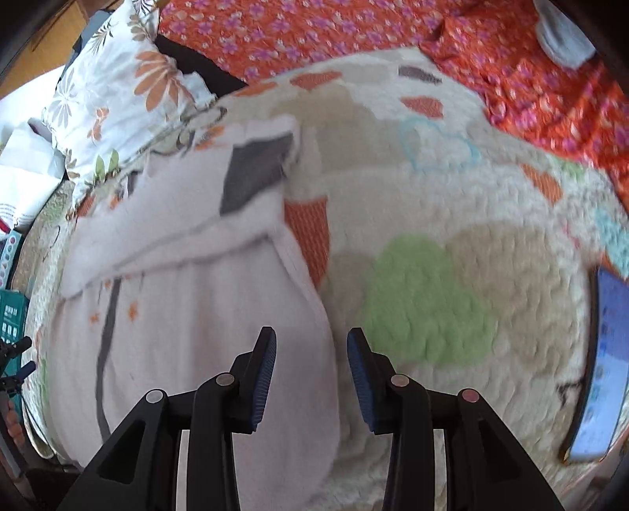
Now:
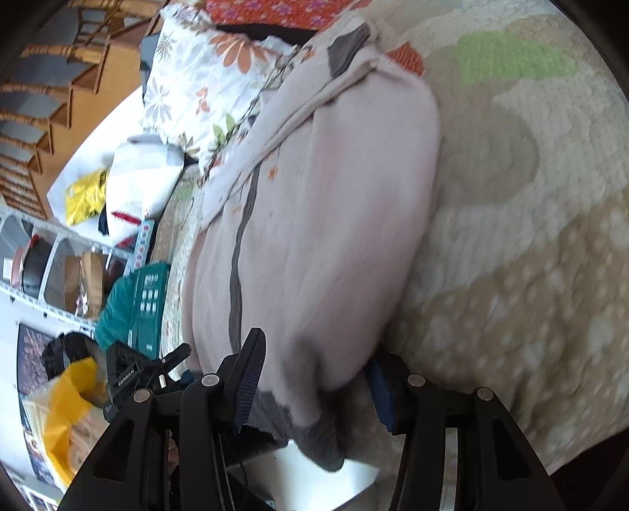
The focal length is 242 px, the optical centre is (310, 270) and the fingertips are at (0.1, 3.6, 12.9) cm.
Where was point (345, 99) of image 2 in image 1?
[227, 268]
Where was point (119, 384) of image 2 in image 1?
out of view
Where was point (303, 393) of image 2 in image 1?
out of view
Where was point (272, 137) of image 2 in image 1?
[135, 255]
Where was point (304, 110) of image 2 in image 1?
[175, 252]
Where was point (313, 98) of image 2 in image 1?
[190, 238]
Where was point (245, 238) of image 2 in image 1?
[107, 379]
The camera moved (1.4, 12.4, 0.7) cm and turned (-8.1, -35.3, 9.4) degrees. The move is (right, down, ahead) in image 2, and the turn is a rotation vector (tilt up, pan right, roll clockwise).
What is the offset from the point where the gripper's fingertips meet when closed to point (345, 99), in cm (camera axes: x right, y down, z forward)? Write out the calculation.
Same point in image 1: (227, 268)
Lens distortion: too large to triangulate
Depth by eye: about 16.4 cm
Right of the camera: about 2.9 cm
Down from the camera: about -14.3 cm
From the fingertips = (right, down, depth) - fingertips = (2.9, -14.3, 16.4) - (0.1, 3.6, 12.9) = (2.8, -17.9, 3.5) cm
Is that point where the fingertips would close? no
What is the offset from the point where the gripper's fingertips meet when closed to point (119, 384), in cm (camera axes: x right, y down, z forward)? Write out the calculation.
Same point in image 1: out of view, so can't triangulate
Depth by eye: about 20.2 cm
Right of the camera: about -23.6 cm
Down from the camera: about 14.1 cm
From the fingertips = (right, down, depth) - fingertips = (-23.6, 14.1, 20.2) - (0.1, 3.6, 12.9) = (-23.7, 10.5, 7.3) cm
Is that point where the fingertips would close? no
